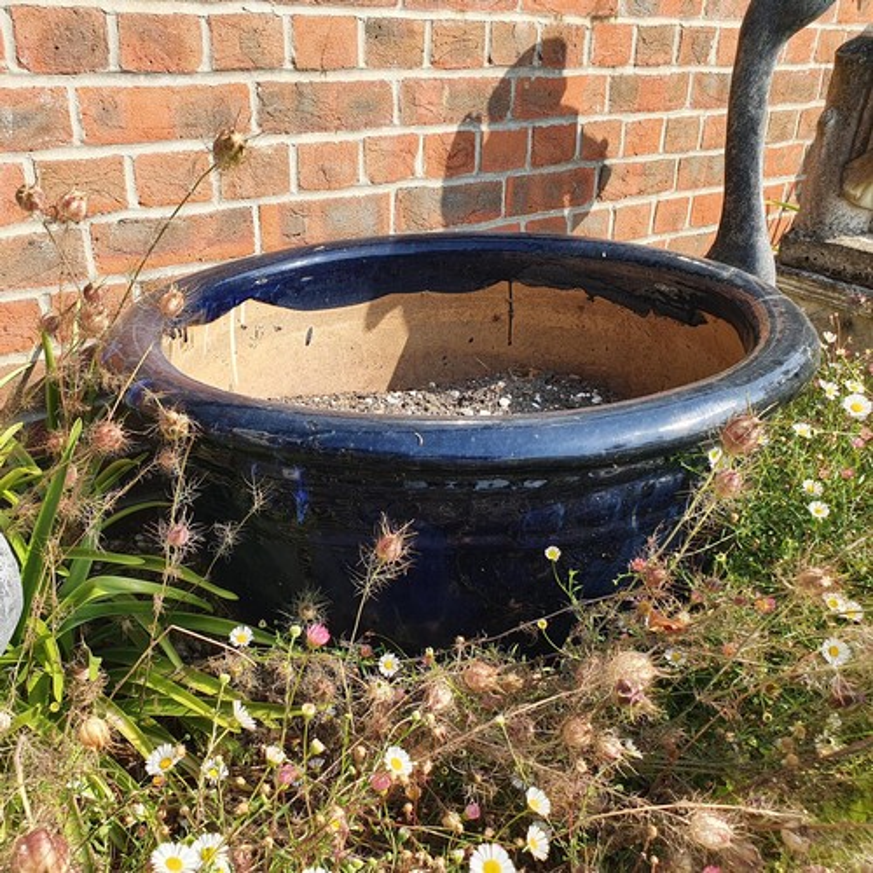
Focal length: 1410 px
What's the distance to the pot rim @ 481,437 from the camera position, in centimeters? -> 135.7
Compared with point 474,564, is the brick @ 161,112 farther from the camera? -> Yes
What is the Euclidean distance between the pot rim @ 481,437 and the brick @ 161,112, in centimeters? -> 68.9
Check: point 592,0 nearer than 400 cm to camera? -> Yes
